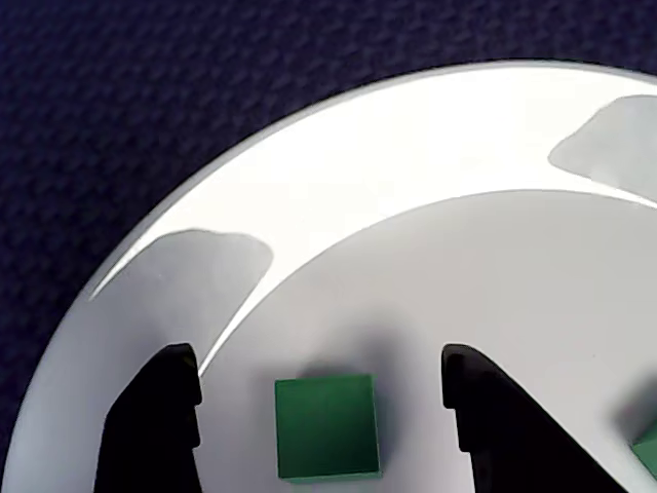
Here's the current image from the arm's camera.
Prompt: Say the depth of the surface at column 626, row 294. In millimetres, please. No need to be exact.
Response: 145 millimetres

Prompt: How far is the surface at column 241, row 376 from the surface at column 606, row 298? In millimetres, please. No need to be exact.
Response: 100 millimetres

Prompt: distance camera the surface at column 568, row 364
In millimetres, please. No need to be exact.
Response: 138 millimetres

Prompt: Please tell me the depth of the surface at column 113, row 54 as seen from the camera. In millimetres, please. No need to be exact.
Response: 152 millimetres

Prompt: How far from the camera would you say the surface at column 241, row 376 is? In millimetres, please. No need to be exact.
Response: 133 millimetres

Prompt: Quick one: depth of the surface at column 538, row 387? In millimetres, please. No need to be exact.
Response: 135 millimetres

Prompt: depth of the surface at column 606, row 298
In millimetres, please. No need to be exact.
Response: 144 millimetres

